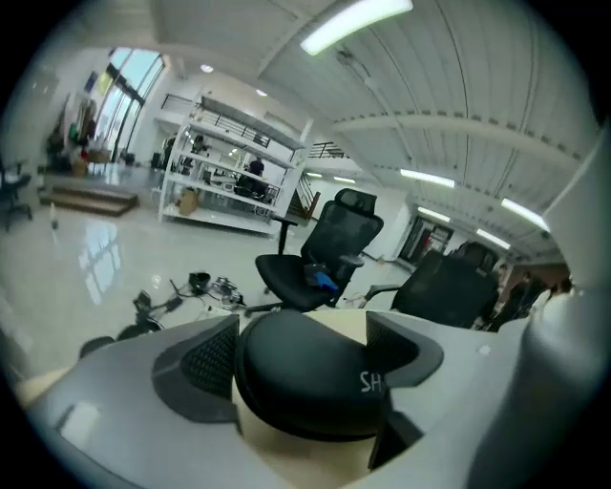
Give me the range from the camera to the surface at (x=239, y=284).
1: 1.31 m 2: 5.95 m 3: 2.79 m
1
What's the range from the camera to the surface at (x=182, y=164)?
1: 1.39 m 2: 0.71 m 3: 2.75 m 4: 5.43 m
3
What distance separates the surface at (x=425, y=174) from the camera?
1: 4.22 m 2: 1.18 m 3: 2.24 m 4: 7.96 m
3
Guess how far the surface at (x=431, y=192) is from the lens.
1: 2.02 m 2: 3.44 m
2
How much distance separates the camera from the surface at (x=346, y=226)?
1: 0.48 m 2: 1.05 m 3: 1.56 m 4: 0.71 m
2
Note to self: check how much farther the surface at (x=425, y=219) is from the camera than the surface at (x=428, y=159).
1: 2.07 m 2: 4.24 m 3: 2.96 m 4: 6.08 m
3
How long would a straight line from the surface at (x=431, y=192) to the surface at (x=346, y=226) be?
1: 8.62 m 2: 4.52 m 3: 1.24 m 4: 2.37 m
2
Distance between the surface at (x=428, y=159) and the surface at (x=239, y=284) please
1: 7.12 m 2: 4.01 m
2
